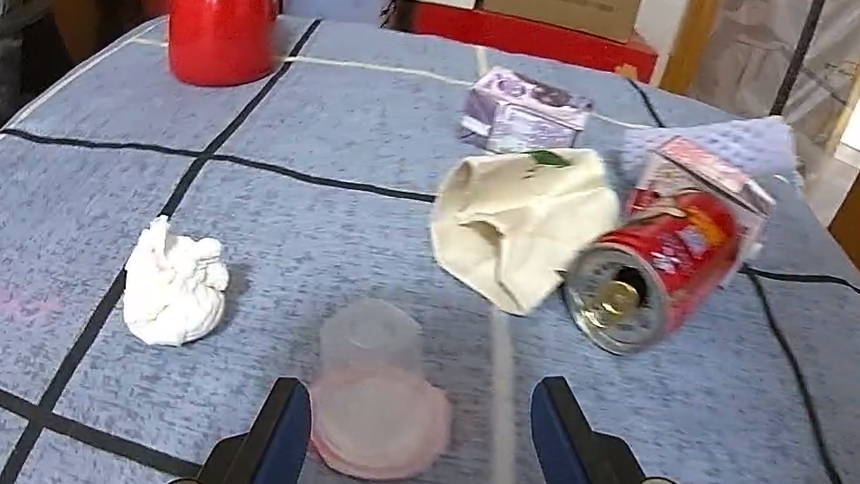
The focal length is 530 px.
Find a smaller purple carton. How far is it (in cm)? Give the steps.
Location: (510, 110)
Endpoints: (467, 98), (575, 139)
Span in pixels = √((575 - 467)² + (139 - 98)²) = 116 px
Actual span ≈ 6.9 cm
Depth = focal length × actual span / span in pixels = 530 × 6.9 / 116 = 31.5 cm
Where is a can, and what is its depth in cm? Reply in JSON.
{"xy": [635, 283], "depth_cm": 19.4}
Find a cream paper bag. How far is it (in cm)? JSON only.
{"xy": [510, 219], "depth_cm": 23.1}
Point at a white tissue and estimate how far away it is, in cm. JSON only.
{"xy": [178, 278], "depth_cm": 16.7}
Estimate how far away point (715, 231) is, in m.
0.211
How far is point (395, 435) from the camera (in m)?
0.162
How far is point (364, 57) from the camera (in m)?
0.411
